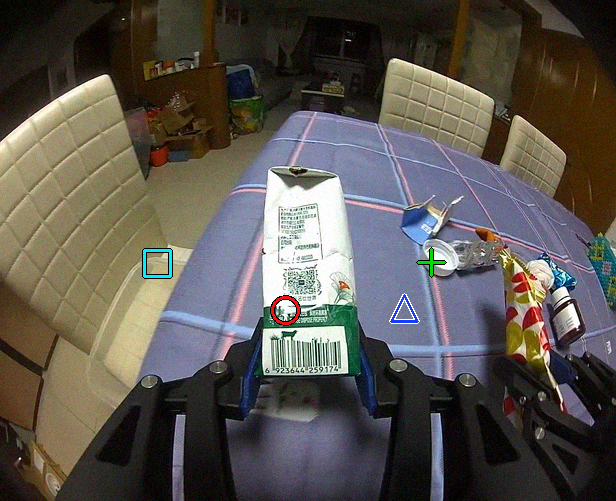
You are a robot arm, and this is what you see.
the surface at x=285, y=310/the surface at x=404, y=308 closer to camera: The surface at x=285, y=310.
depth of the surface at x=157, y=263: 36.6 centimetres.
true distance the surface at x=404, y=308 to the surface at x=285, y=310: 12.1 centimetres.
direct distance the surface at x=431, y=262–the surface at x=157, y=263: 42.2 centimetres.
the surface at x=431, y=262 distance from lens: 19.5 centimetres.
